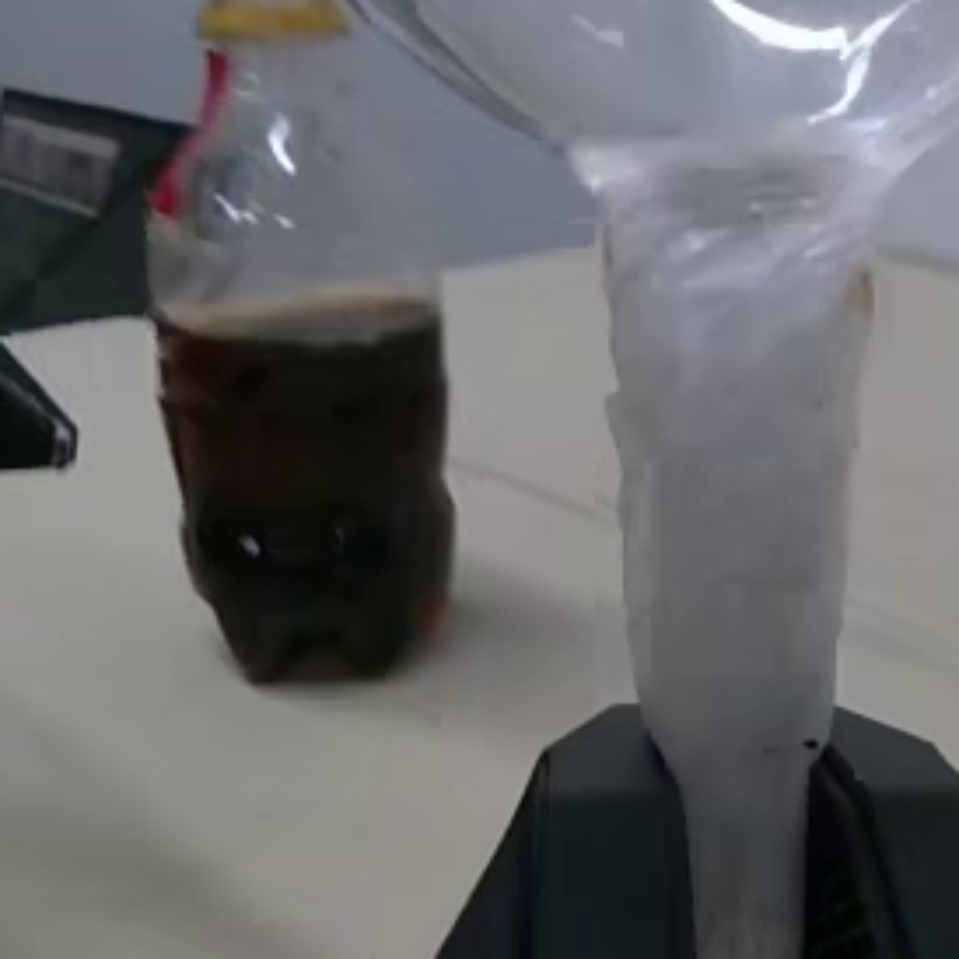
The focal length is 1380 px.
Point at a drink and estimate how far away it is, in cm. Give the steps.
Position in the image: (302, 404)
Edges: (296, 299), (326, 675)
Span in pixels = √((326 - 296)² + (675 - 299)²) = 377 px
Actual span ≈ 8.3 cm
Distance from the camera = focal length · actual span / span in pixels = 1380 · 8.3 / 377 = 30.4 cm
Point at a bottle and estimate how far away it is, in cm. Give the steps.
Position in the image: (295, 292)
Edges: (155, 327), (437, 303)
Span in pixels = √((437 - 155)² + (327 - 303)²) = 283 px
Actual span ≈ 6.0 cm
Distance from the camera = focal length · actual span / span in pixels = 1380 · 6.0 / 283 = 29.3 cm
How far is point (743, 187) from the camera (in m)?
0.082
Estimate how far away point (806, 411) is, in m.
0.078
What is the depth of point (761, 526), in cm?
7.9
